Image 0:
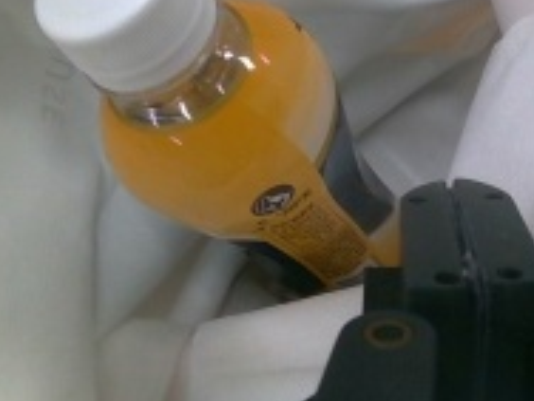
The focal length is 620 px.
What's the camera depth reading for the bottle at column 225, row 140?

14.0cm.

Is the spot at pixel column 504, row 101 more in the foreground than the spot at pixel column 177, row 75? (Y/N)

N.

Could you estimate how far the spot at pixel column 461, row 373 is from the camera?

7.7cm.

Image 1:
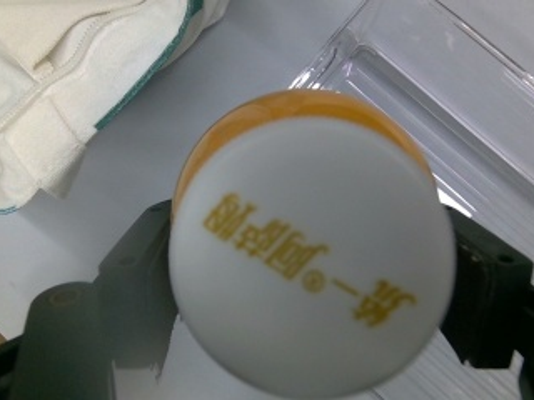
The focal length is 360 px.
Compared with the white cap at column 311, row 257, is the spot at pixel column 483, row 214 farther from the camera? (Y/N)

Y.

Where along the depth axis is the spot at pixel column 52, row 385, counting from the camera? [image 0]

20.8cm.

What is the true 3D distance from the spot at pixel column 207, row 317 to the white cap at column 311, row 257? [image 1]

2.2cm.

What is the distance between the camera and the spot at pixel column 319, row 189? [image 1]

6.5cm.

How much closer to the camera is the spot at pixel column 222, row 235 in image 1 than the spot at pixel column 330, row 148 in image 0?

8.9cm.

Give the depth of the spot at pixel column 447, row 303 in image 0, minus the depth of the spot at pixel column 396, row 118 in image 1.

-16.7cm.

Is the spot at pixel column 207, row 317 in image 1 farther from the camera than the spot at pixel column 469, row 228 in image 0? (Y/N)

N.

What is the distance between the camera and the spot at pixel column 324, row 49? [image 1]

24.6cm.

